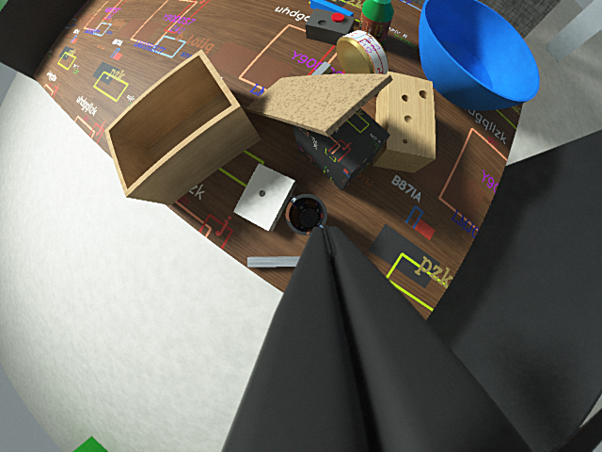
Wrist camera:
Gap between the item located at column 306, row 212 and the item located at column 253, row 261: 3 cm
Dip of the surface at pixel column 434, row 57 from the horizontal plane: 77°
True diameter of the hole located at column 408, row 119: 1 cm
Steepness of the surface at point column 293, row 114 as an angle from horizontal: 46°
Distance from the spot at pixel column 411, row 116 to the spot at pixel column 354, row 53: 12 cm
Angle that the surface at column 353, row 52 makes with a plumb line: 1°
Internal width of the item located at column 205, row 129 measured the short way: 10 cm
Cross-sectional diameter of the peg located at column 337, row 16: 2 cm
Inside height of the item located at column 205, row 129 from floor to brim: 10 cm
